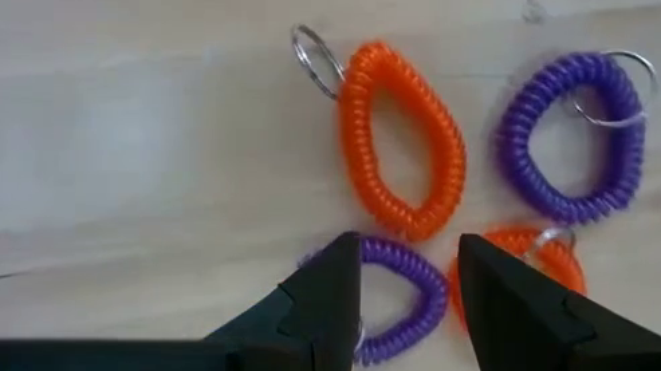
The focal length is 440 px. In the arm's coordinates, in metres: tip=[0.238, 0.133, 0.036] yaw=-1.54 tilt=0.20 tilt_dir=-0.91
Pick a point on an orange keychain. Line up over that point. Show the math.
Orange keychain: at (401, 137)
Going straight down, the gripper lands at: (393, 214)
Error right in the picture: about 0.004 m
Error up in the picture: about 0.024 m
Picture right, in the arm's axes = (cos(yaw), sin(yaw)) = (cos(-1.54), sin(-1.54)) = (0.031, -1.000)
Picture up, in the arm's axes = (-sin(yaw), cos(yaw)) = (1.000, 0.031)
Move = error right * picture right + error up * picture up = 0.004 * (0.031, -1.000) + 0.024 * (1.000, 0.031) = (0.024, -0.003) m
Target = tip + move = (0.238, 0.133) + (0.024, -0.003) = (0.262, 0.130) m
Length of the move = sqrt(0.024^2 + (-0.003)^2) = 0.024 m
Already lined up (within 0.02 m)? 0.024 >= 0.02, so no
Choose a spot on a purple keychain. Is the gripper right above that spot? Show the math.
Purple keychain: at (401, 296)
Going straight down, the gripper lands at: (393, 214)
Error right in the picture: about 0.005 m
Error up in the picture: about -0.036 m
Picture right, in the arm's axes = (cos(yaw), sin(yaw)) = (cos(-1.54), sin(-1.54)) = (0.031, -1.000)
Picture up, in the arm's axes = (-sin(yaw), cos(yaw)) = (1.000, 0.031)
Move = error right * picture right + error up * picture up = 0.005 * (0.031, -1.000) + (-0.036) * (1.000, 0.031) = (-0.036, -0.006) m
Target = tip + move = (0.238, 0.133) + (-0.036, -0.006) = (0.202, 0.127) m
Length of the move = sqrt((-0.036)^2 + (-0.006)^2) = 0.036 m
Lined up (within 0.02 m)? 0.036 >= 0.02, so no
